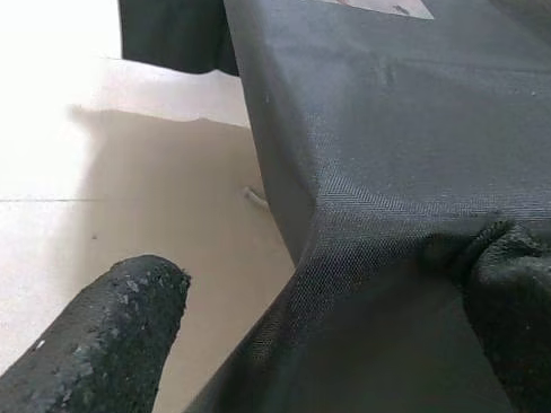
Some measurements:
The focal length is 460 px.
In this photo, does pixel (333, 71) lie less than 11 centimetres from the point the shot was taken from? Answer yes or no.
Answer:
No
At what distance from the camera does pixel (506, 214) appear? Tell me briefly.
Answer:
In camera coordinates, pixel (506, 214) has a depth of 10.0 centimetres.
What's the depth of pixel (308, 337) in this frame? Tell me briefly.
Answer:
The z-distance from the camera to pixel (308, 337) is 9.8 centimetres.
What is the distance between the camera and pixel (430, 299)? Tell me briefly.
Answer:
In camera coordinates, pixel (430, 299) has a depth of 10.4 centimetres.
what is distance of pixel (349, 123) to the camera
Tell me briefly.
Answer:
Relative to the camera, pixel (349, 123) sits at a depth of 12.2 centimetres.
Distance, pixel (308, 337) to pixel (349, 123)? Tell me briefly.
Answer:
A string stretched from pixel (308, 337) to pixel (349, 123) would measure 5.7 centimetres.
